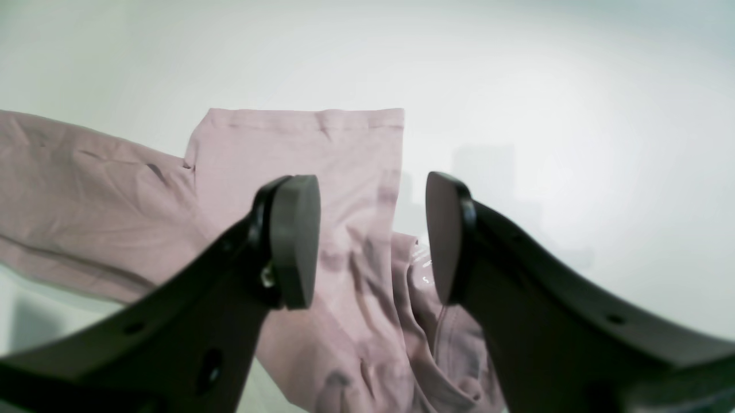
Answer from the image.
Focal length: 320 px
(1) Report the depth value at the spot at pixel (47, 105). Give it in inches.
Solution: 9.9 in.
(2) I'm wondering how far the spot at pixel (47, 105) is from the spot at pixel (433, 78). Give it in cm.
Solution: 31.4 cm.
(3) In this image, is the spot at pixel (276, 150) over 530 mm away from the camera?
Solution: Nope.
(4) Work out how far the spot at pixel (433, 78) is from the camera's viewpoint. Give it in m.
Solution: 0.250 m.
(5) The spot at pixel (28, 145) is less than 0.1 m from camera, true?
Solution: Nope.
